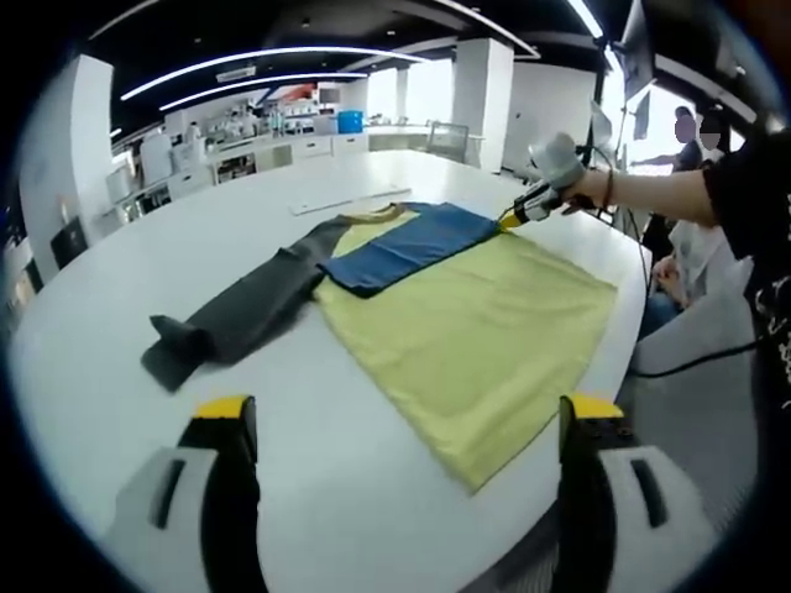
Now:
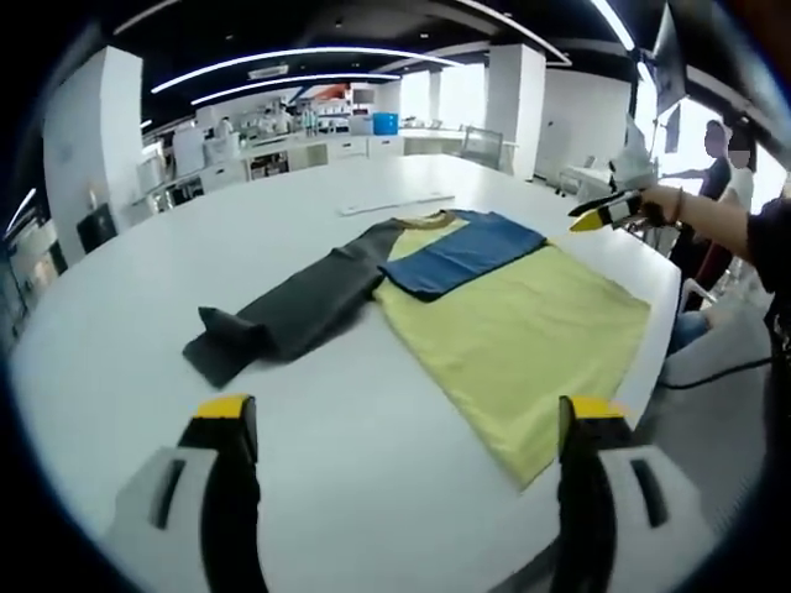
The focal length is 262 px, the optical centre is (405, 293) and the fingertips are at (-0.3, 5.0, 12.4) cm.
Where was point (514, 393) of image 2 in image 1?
[461, 389]
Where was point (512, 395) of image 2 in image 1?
[458, 392]
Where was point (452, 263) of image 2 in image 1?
[396, 256]
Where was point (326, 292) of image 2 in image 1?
[269, 293]
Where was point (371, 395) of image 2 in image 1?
[307, 397]
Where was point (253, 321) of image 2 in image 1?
[197, 327]
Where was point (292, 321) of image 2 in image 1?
[233, 325]
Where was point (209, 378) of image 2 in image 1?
[164, 384]
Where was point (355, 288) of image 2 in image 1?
[294, 288]
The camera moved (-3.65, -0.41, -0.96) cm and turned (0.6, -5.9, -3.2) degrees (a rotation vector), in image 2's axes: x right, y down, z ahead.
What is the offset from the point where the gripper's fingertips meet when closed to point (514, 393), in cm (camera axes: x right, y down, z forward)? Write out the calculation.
In image 1: (461, 389)
Lens distortion: too large to triangulate
Depth by eye ≈ 20.6 cm
Right of the camera ≈ 9.7 cm
Down from the camera ≈ 8.9 cm
From the fingertips = (right, down, depth) − fingertips = (9.7, 8.9, 20.6) − (-0.3, 5.0, 12.4) = (10.0, 3.9, 8.2) cm
Between the fingers? no
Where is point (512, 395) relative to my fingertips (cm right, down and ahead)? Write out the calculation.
In image 1: (458, 392)
Lens distortion: too large to triangulate
Depth by eye ≈ 20.5 cm
Right of the camera ≈ 9.4 cm
Down from the camera ≈ 9.1 cm
From the fingertips = (right, down, depth) − fingertips = (9.4, 9.1, 20.5) − (-0.3, 5.0, 12.4) = (9.7, 4.1, 8.1) cm
Between the fingers? no
